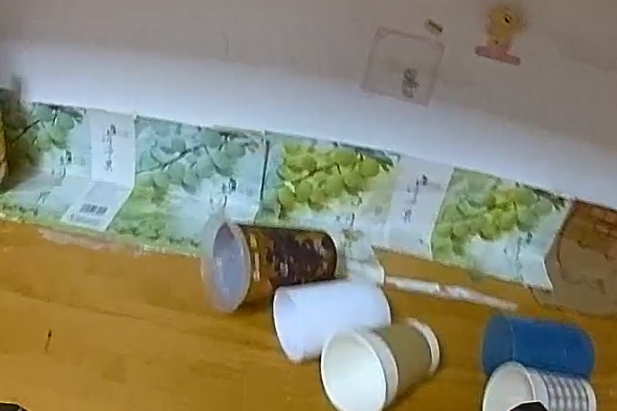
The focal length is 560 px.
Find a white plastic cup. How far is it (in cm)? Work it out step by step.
Pixel: (315, 312)
Endpoints: (275, 328), (387, 300)
Apparent size = sqrt((387 - 275)**2 + (328 - 300)**2) = 115 px
Real size ~ 10.0 cm
Depth = focal length * real size / apparent size = 560 * 10.0 / 115 = 48.7 cm
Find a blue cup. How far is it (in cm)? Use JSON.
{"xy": [560, 348], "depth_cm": 43.8}
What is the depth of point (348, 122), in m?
0.573
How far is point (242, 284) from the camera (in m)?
0.474
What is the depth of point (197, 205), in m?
0.646
